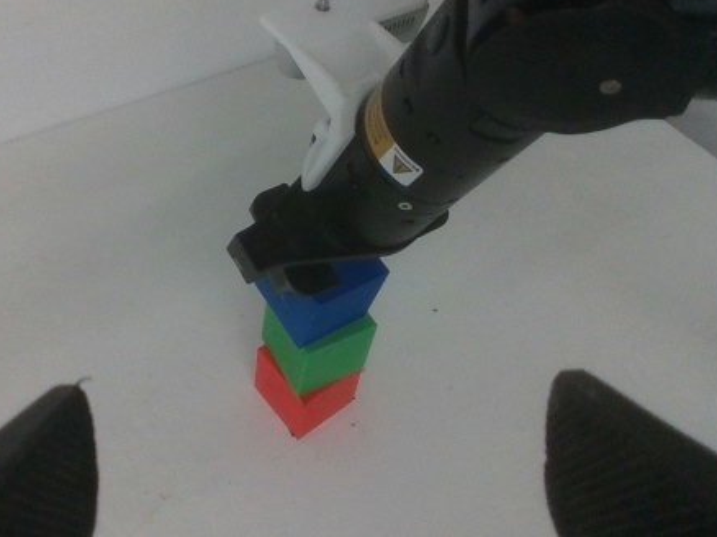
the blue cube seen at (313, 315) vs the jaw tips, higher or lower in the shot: higher
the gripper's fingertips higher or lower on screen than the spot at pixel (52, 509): higher
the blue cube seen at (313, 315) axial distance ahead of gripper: 262 mm
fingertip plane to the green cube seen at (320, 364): 288 mm
